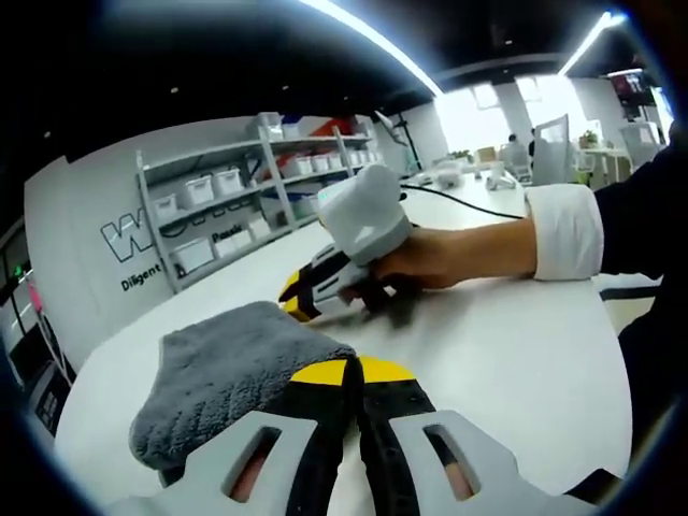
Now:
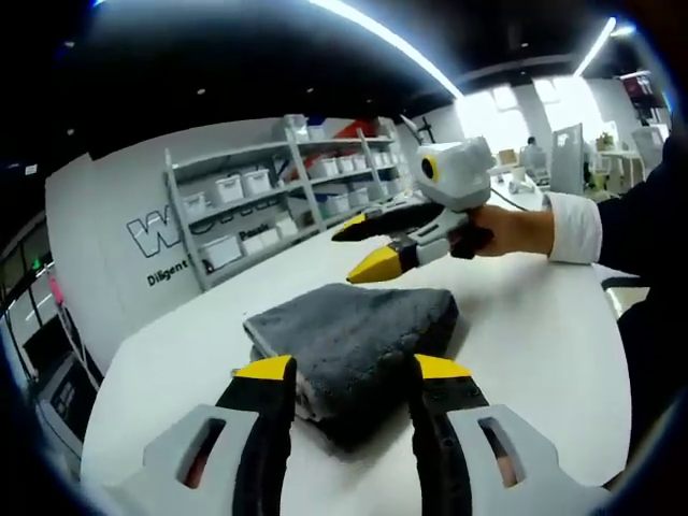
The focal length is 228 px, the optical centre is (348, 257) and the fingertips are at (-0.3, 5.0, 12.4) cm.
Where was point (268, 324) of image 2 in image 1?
[176, 345]
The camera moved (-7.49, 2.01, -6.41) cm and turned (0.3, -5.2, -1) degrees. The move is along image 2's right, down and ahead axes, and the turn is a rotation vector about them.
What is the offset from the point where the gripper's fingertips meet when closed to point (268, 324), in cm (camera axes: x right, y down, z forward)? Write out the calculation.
Same point in image 1: (176, 345)
Lens distortion: too large to triangulate
Estimated depth ≈ 22.8 cm
Right of the camera ≈ -8.7 cm
Down from the camera ≈ 7.2 cm
From the fingertips = (right, down, depth) - fingertips = (-8.7, 7.2, 22.8) - (-0.3, 5.0, 12.4) = (-8.4, 2.2, 10.4) cm
Between the fingers? no
